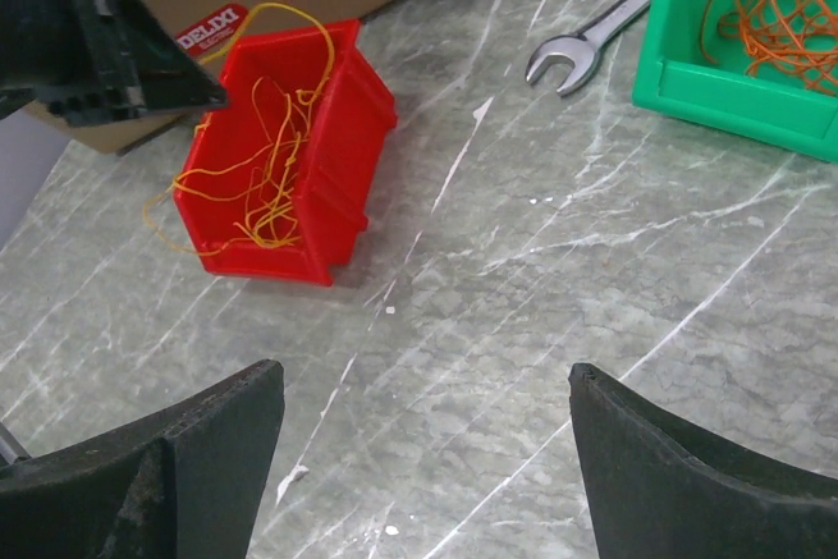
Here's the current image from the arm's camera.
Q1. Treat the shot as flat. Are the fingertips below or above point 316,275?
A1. below

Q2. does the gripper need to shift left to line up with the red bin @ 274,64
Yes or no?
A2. yes

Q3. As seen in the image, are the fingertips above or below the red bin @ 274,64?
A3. below

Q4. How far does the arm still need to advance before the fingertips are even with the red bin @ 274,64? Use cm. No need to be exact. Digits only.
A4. 34

